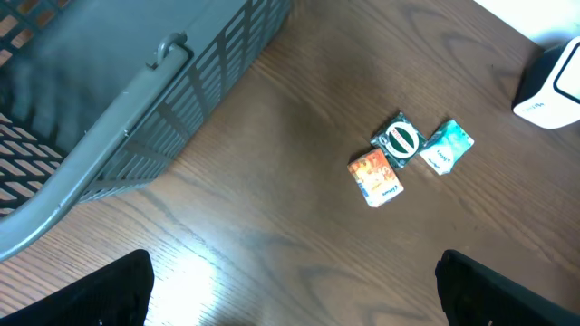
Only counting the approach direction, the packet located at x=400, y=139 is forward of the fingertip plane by 35 cm.
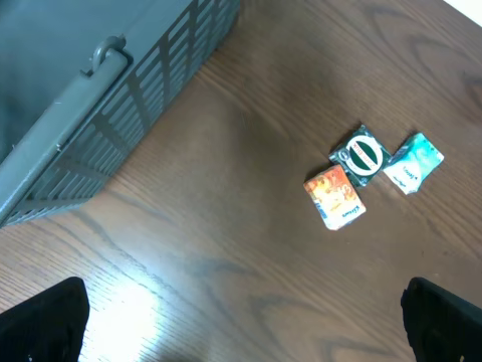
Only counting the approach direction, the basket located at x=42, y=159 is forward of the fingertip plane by 9 cm.
